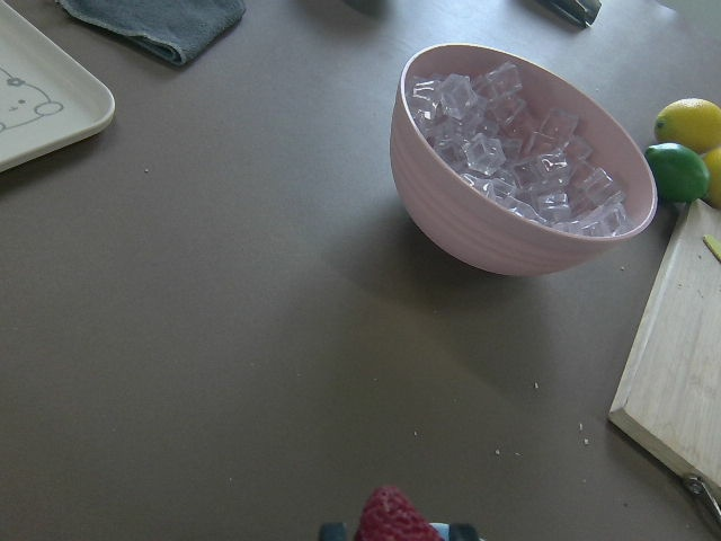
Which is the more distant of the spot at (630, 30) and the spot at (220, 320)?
the spot at (630, 30)
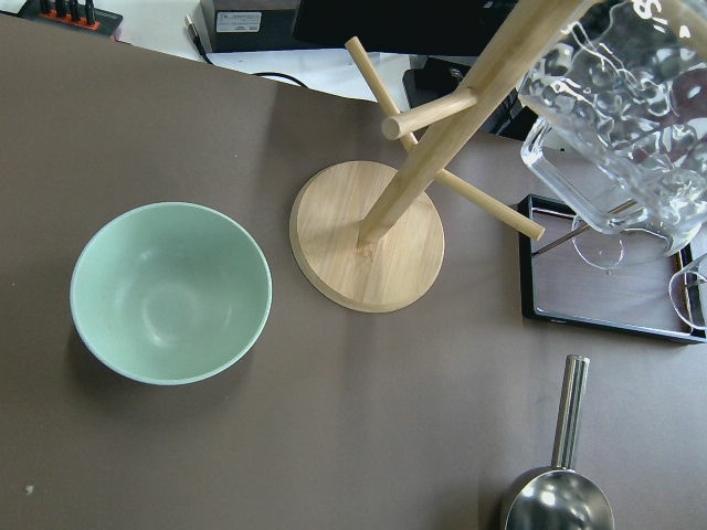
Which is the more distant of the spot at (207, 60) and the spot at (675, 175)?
the spot at (207, 60)
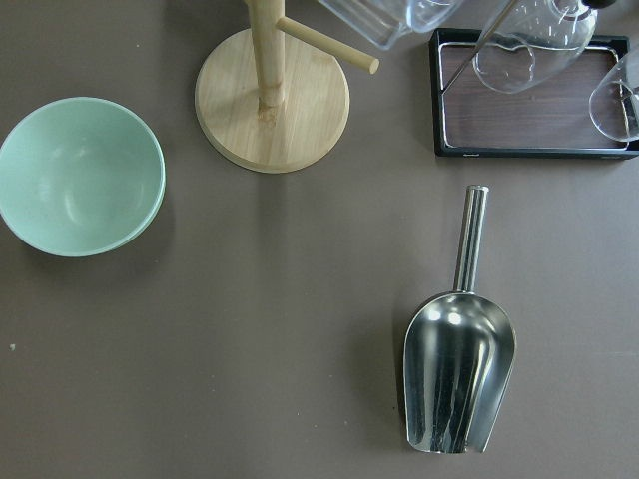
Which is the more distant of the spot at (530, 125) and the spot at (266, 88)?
the spot at (530, 125)
